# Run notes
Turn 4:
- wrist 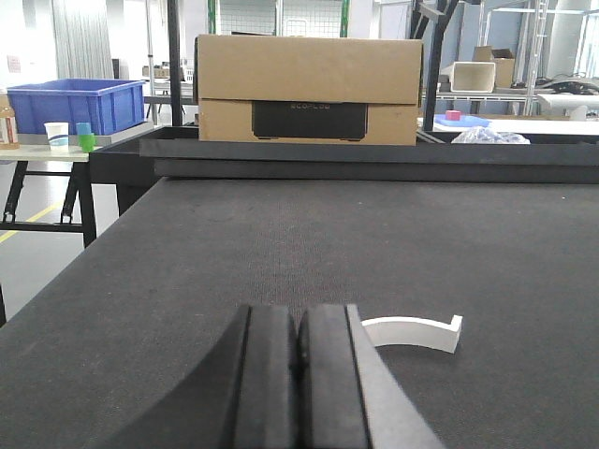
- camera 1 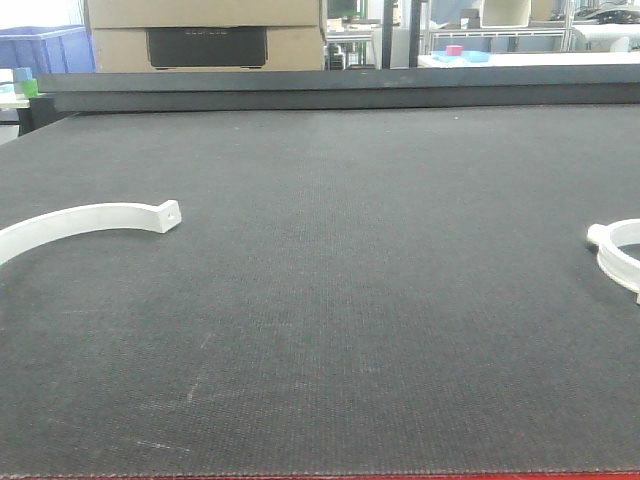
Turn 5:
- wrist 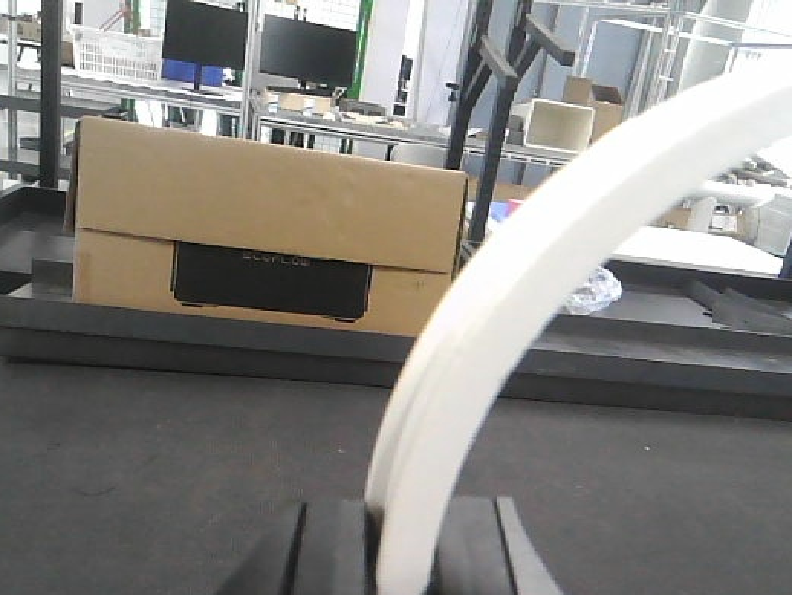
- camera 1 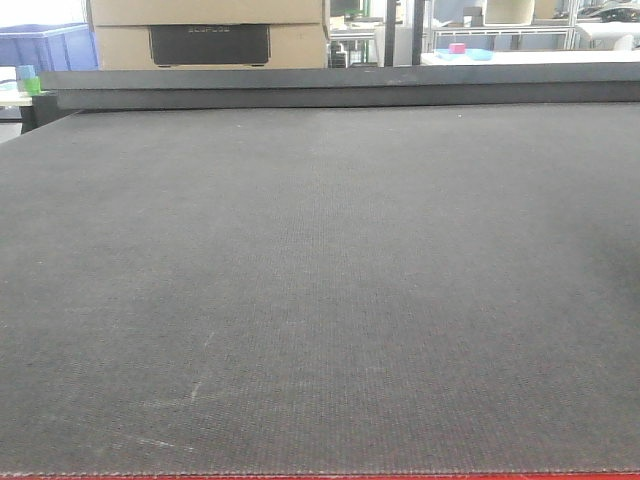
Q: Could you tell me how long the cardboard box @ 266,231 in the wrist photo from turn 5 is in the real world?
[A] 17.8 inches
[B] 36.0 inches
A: [A]
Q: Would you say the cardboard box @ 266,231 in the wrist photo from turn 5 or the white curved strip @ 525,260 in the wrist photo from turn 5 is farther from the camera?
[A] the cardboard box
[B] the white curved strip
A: [A]
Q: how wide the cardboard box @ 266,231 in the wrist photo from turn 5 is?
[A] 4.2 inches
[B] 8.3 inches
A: [B]
